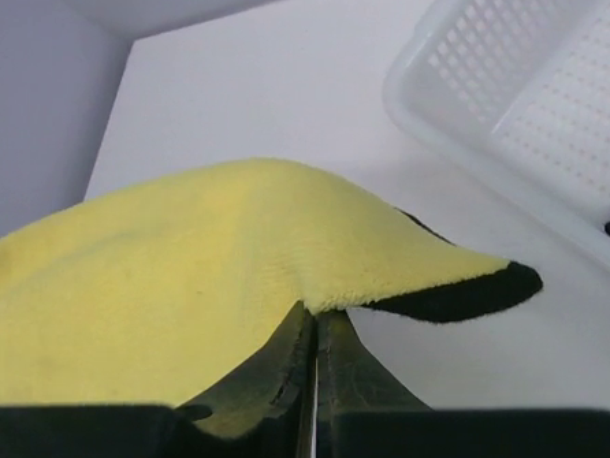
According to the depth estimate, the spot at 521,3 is 38 cm from the camera.
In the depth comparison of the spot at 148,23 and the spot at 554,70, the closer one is the spot at 554,70.
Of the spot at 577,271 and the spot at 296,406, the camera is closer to the spot at 296,406.
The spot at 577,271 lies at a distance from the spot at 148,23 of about 66 cm.
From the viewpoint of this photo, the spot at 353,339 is 11 cm away.
